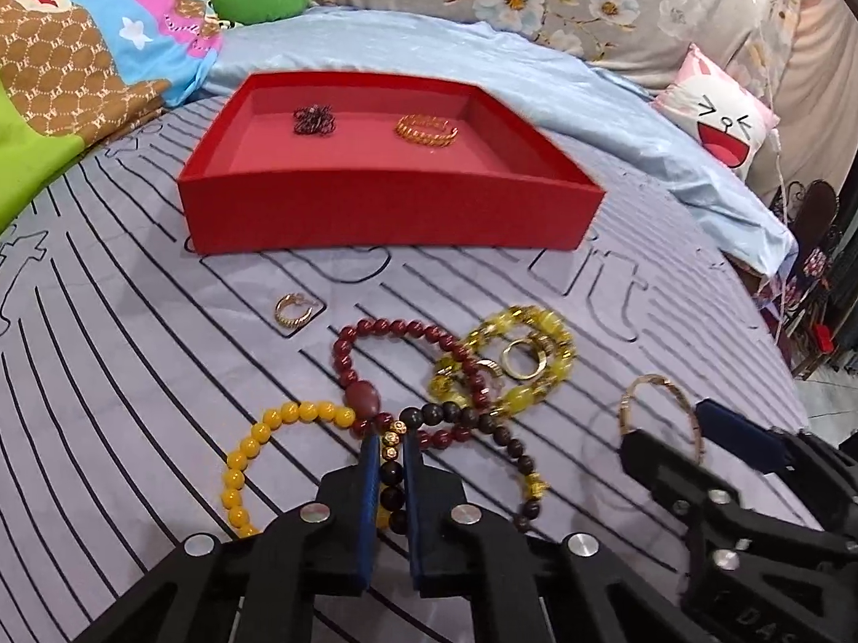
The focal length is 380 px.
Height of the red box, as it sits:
0.051 metres.
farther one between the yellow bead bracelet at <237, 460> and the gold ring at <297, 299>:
The gold ring.
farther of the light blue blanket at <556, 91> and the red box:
The light blue blanket.
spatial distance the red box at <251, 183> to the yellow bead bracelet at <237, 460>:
0.120 metres.
